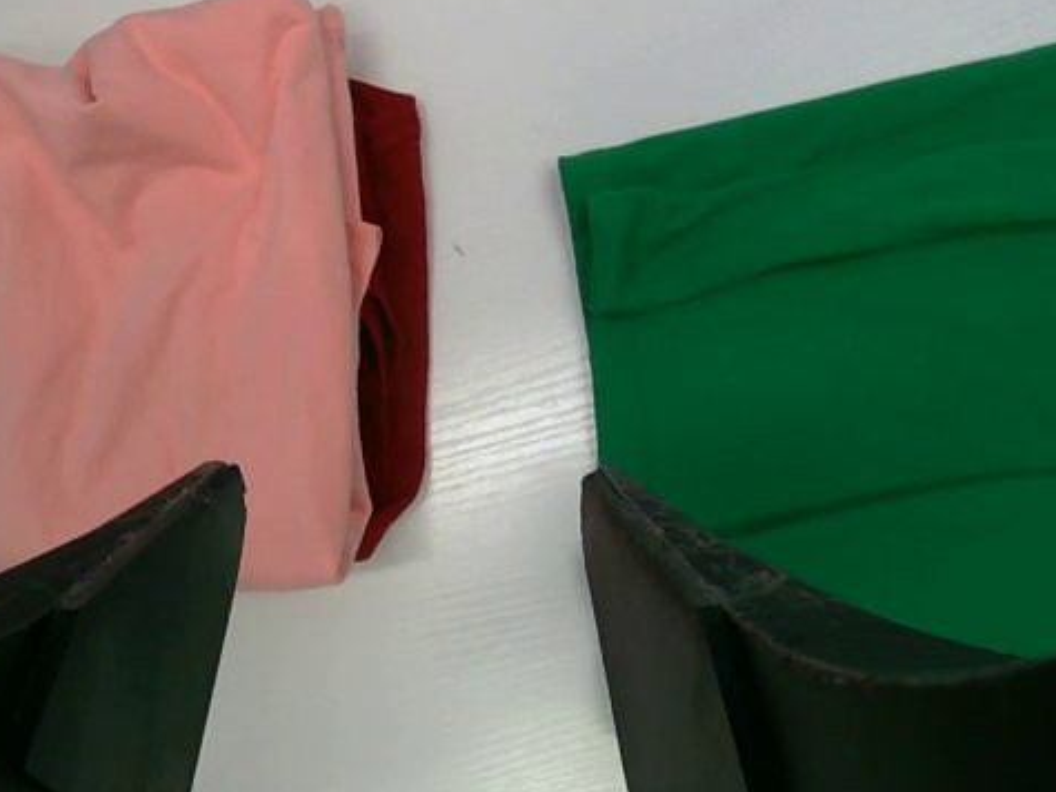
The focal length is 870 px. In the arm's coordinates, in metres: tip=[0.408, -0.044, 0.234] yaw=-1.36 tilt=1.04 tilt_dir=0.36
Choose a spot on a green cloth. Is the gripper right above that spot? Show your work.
Green cloth: pixel (865, 301)
Spot straight below the gripper: (553, 486)
Gap right in the image ≈ 0.123 m
Gap up in the image ≈ 0.070 m
Image right, in the arm's axes = (cos(yaw), sin(yaw)) = (cos(-1.36), sin(-1.36)) = (0.209, -0.978)
Image up, in the arm's axes = (-sin(yaw), cos(yaw)) = (0.978, 0.209)
Move = gap right × image right + gap up × image up = 0.123 × (0.209, -0.978) + 0.070 × (0.978, 0.209) = (0.094, -0.106) m
Target = tip + move = (0.408, -0.044) + (0.094, -0.106) = (0.502, -0.150) m
Distance to move = √(0.094² + (-0.106)²) = 0.142 m
Lined up (within 0.02 m)? 0.142 ≥ 0.02, so no
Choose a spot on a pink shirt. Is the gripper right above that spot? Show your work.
Pink shirt: pixel (94, 268)
Spot straight below the gripper: (553, 486)
Gap right in the image ≈ -0.187 m
Gap up in the image ≈ 0.093 m
Image right, in the arm's axes = (cos(yaw), sin(yaw)) = (cos(-1.36), sin(-1.36)) = (0.209, -0.978)
Image up, in the arm's axes = (-sin(yaw), cos(yaw)) = (0.978, 0.209)
Move = gap right × image right + gap up × image up = -0.187 × (0.209, -0.978) + 0.093 × (0.978, 0.209) = (0.052, 0.202) m
Target = tip + move = (0.408, -0.044) + (0.052, 0.202) = (0.460, 0.158) m
Distance to move = √(0.052² + 0.202²) = 0.209 m
Lined up (within 0.02 m)? 0.209 ≥ 0.02, so no
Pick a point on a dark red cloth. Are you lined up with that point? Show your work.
Dark red cloth: pixel (385, 114)
Spot straight below the gripper: (553, 486)
Gap right in the image ≈ -0.066 m
Gap up in the image ≈ 0.158 m
Image right, in the arm's axes = (cos(yaw), sin(yaw)) = (cos(-1.36), sin(-1.36)) = (0.209, -0.978)
Image up, in the arm's axes = (-sin(yaw), cos(yaw)) = (0.978, 0.209)
Move = gap right × image right + gap up × image up = -0.066 × (0.209, -0.978) + 0.158 × (0.978, 0.209) = (0.141, 0.098) m
Target = tip + move = (0.408, -0.044) + (0.141, 0.098) = (0.549, 0.054) m
Distance to move = √(0.141² + 0.098²) = 0.172 m
Lined up (within 0.02 m)? 0.172 ≥ 0.02, so no
